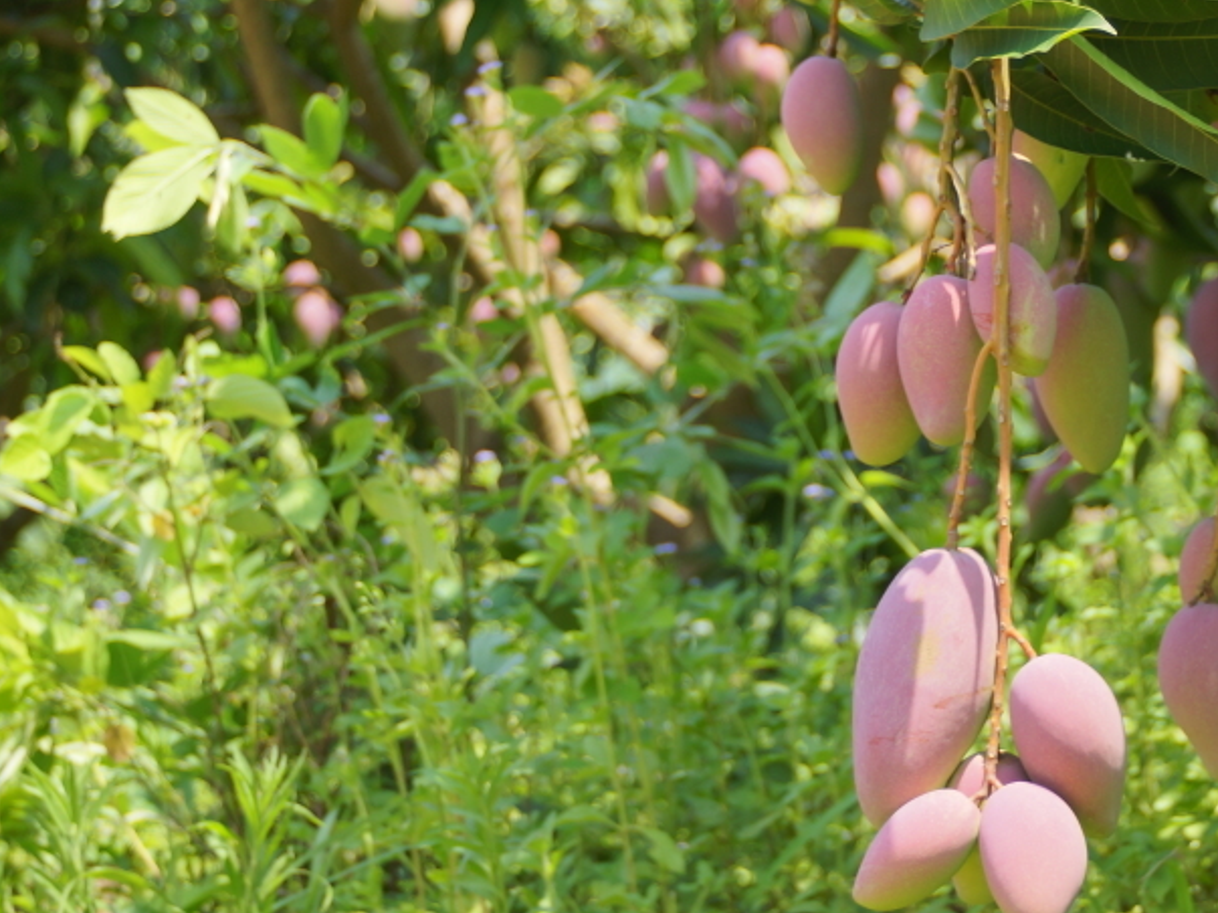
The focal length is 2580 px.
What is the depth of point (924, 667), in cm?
117.5
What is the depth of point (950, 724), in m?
1.17
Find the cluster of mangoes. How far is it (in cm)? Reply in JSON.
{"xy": [956, 784], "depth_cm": 120.3}
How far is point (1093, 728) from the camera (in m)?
1.19
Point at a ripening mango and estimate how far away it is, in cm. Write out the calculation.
Position in the image: (924, 675)
Edge pixels: (883, 821), (956, 552)
Apparent size = sqrt((956 - 883)^2 + (821 - 552)^2) = 279 px
Actual size: about 12.8 cm
Depth = focal length * actual size / apparent size = 2580 * 12.8 / 279 = 118.4 cm
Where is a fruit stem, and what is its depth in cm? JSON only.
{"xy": [1002, 354], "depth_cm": 119.4}
